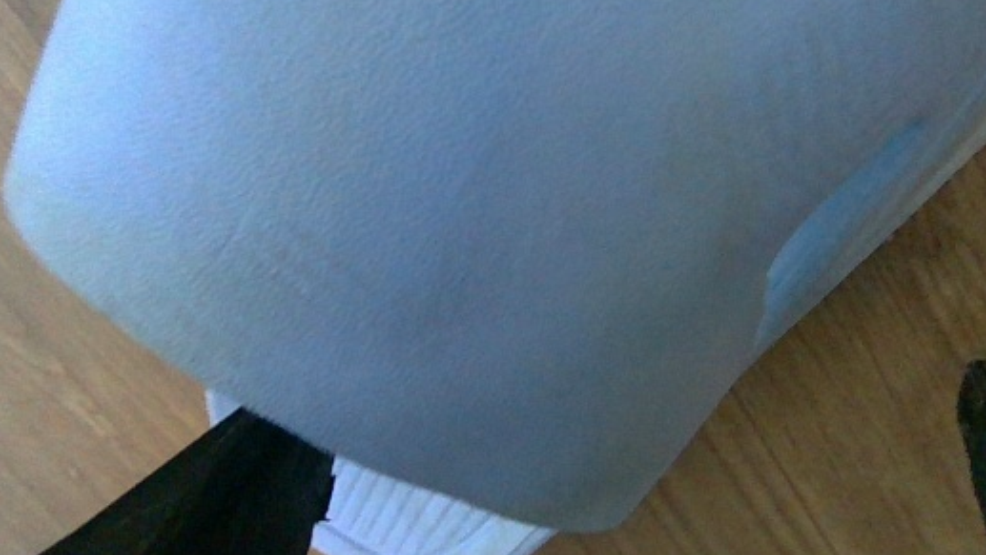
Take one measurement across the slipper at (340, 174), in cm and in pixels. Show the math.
Real size ≈ 9.5 cm
Edge pixels: (8, 174), (952, 174)
Size in the image = 952 - 8 = 944 px
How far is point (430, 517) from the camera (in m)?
0.158
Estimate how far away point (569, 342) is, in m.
0.067
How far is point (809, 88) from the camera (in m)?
0.065
